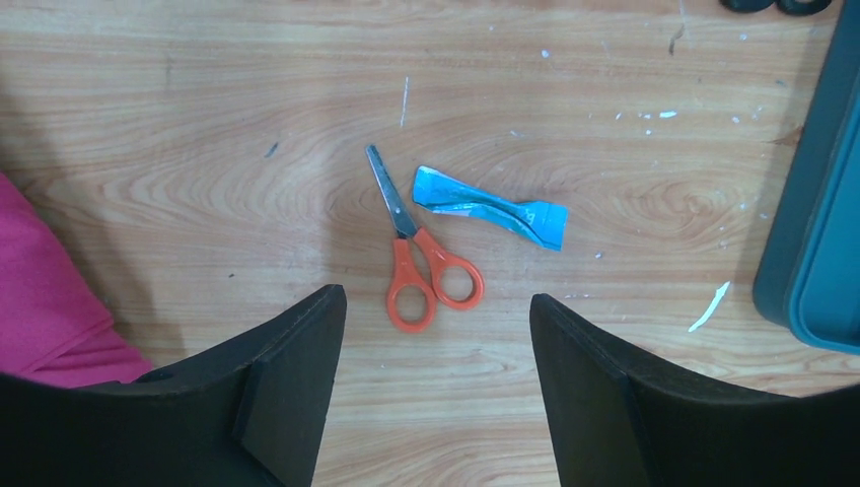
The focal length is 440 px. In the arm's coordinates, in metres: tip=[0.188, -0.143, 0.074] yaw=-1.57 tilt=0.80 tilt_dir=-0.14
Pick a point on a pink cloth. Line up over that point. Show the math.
Pink cloth: pixel (64, 350)
Spot straight below the gripper: (418, 274)
Error right in the image ≈ -0.133 m
Error up in the image ≈ -0.022 m
Image right, in the arm's axes = (cos(yaw), sin(yaw)) = (cos(-1.57), sin(-1.57)) = (0.001, -1.000)
Image up, in the arm's axes = (-sin(yaw), cos(yaw)) = (1.000, 0.001)
Move = error right * image right + error up * image up = -0.133 * (0.001, -1.000) + (-0.022) * (1.000, 0.001) = (-0.022, 0.133) m
Goal = tip + move = (0.188, -0.143) + (-0.022, 0.133) = (0.166, -0.010) m
Length of the move = sqrt((-0.022)^2 + 0.133^2) = 0.135 m
Lined up to begin with (within 0.02 m)? 0.135 >= 0.02, so no
